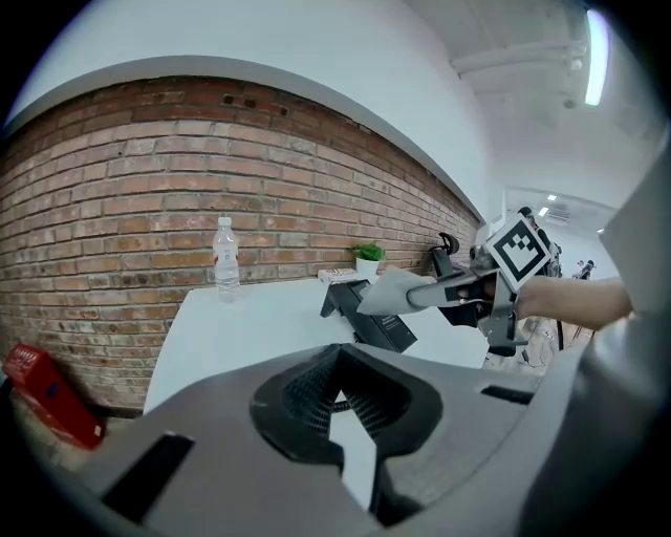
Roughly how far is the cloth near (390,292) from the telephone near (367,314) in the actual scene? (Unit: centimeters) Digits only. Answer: 6.1
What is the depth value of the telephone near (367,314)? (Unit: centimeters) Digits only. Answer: 27.8
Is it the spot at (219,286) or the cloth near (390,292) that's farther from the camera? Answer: spot at (219,286)
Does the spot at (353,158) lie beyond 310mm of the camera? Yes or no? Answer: Yes.
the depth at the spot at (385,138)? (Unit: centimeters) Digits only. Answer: 66.3
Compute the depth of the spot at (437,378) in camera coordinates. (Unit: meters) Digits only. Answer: 0.057
